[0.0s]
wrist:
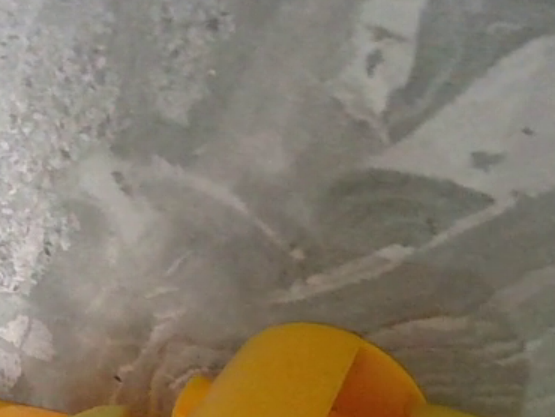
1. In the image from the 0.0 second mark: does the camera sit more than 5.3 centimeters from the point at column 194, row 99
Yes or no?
Yes.
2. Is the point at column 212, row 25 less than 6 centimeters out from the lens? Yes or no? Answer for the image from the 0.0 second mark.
No.
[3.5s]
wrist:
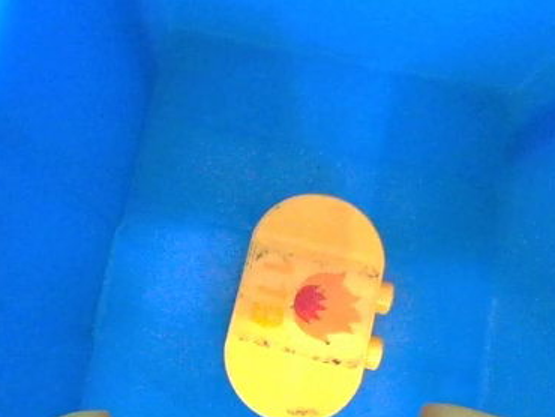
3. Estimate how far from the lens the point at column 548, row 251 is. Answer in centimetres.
16.7 centimeters.
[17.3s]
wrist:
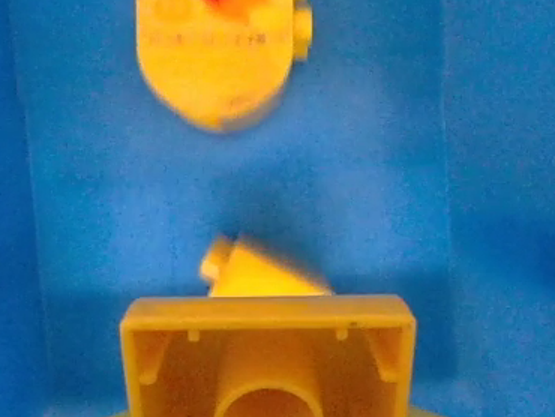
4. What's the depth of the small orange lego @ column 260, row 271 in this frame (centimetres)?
14.4 centimeters.
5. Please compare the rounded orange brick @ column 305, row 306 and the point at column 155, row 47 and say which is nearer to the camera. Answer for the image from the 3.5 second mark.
The rounded orange brick @ column 305, row 306.
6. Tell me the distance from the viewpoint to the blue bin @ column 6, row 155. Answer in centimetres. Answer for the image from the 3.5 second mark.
10.3 centimeters.
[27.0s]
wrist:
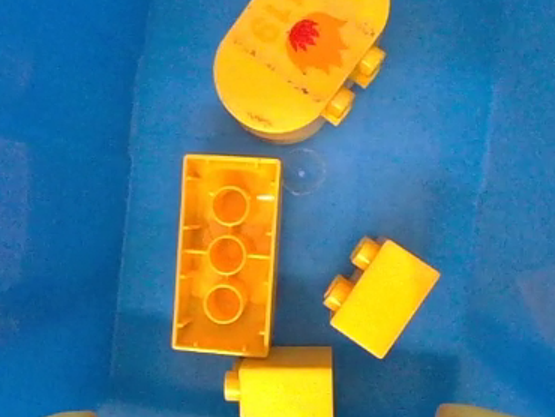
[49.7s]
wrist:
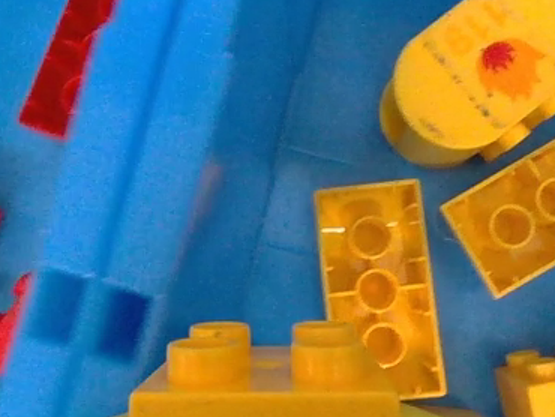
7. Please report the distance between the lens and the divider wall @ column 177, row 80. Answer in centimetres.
9.8 centimeters.
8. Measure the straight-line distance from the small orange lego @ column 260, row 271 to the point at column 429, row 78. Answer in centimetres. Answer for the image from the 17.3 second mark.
7.9 centimeters.
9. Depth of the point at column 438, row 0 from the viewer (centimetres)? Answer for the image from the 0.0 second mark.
7.5 centimeters.
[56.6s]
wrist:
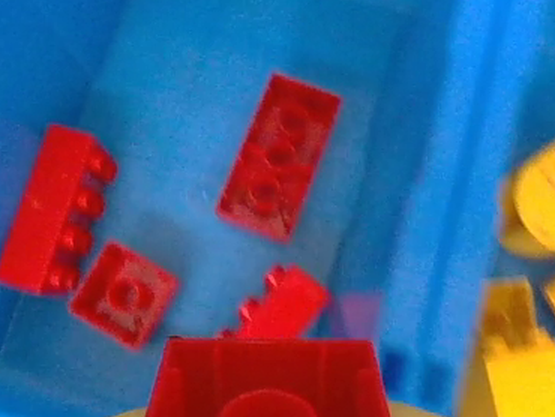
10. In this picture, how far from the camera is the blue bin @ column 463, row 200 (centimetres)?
14.7 centimeters.
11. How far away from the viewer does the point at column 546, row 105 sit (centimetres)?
26.7 centimeters.
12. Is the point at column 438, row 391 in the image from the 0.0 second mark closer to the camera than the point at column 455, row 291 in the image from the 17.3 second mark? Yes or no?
Yes.
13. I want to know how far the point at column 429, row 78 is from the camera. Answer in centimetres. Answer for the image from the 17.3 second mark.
17.4 centimeters.
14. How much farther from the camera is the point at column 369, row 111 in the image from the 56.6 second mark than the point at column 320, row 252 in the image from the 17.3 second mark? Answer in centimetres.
8.8 centimeters.
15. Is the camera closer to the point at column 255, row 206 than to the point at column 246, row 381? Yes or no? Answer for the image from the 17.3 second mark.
No.
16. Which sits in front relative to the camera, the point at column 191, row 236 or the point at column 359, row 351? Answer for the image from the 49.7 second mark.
The point at column 359, row 351.
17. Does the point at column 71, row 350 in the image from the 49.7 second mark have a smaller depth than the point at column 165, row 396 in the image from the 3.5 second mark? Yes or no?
Yes.
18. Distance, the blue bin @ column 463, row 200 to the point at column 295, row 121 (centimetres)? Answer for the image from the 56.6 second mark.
10.8 centimeters.
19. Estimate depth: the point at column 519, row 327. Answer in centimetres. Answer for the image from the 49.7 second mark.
19.3 centimeters.
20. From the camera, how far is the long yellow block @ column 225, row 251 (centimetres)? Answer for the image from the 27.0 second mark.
19.0 centimeters.
